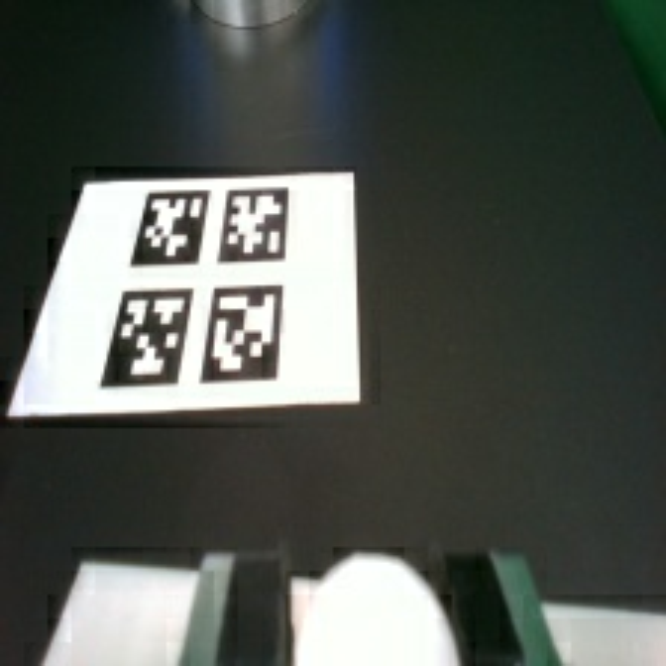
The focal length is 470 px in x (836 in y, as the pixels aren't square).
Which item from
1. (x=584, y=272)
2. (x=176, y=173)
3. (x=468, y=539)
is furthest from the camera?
(x=176, y=173)

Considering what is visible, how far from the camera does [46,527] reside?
0.818 ft

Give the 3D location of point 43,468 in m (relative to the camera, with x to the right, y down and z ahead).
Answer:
(-0.165, 0.044, 0.265)

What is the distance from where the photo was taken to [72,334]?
0.30 m

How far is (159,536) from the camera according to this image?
246mm

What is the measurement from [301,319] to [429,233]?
101mm

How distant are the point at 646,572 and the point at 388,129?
0.25 metres

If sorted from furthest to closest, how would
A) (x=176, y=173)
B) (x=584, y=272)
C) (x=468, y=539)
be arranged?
(x=176, y=173) > (x=584, y=272) > (x=468, y=539)

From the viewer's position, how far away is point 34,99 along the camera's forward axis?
42.2 cm

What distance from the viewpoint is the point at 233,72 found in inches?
17.05

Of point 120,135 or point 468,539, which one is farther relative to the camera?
point 120,135

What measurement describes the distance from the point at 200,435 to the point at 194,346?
0.04 meters

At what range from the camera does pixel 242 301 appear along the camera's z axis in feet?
1.03

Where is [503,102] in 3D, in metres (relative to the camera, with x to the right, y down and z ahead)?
(0.142, -0.108, 0.402)

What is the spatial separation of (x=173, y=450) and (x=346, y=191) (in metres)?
0.17

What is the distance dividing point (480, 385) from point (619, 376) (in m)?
0.08

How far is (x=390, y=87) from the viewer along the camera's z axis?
41.6cm

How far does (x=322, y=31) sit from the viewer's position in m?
0.46

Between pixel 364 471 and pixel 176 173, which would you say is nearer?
pixel 364 471

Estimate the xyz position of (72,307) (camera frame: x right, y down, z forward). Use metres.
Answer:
(-0.177, -0.008, 0.315)

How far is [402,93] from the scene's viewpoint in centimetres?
41.2

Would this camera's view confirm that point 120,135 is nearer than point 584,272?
No
